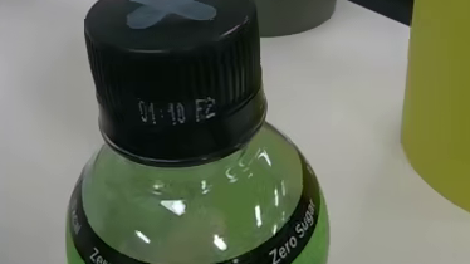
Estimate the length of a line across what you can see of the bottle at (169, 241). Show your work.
True size ≈ 5.7 cm
Edge pixels: (66, 232), (325, 256)
Size in pixels = √((325 − 66)² + (256 − 232)²) = 260 px
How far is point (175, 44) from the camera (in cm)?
7.6
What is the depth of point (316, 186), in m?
0.11
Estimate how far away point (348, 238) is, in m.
0.30
